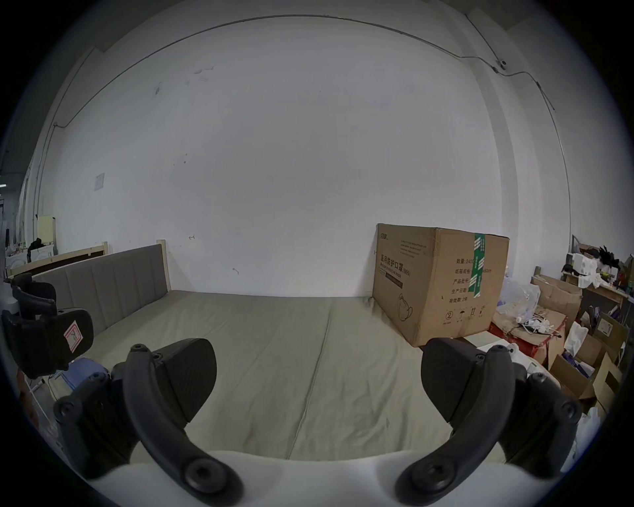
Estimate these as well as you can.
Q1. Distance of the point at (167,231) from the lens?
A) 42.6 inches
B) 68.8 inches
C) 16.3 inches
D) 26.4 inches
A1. A

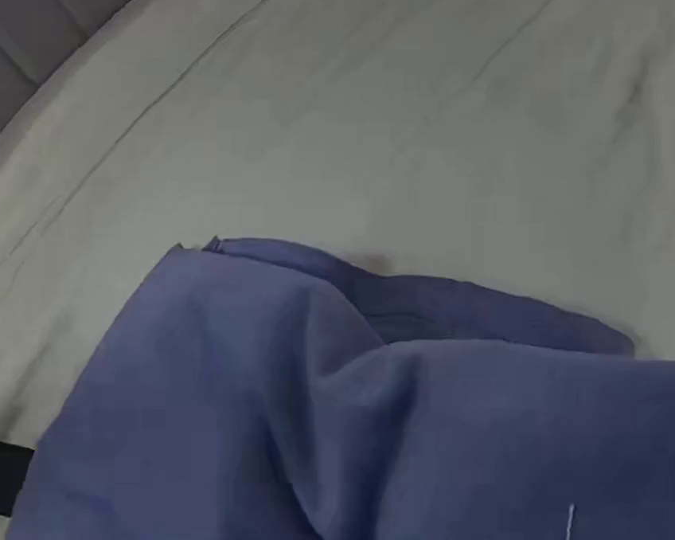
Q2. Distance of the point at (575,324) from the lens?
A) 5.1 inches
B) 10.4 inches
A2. A

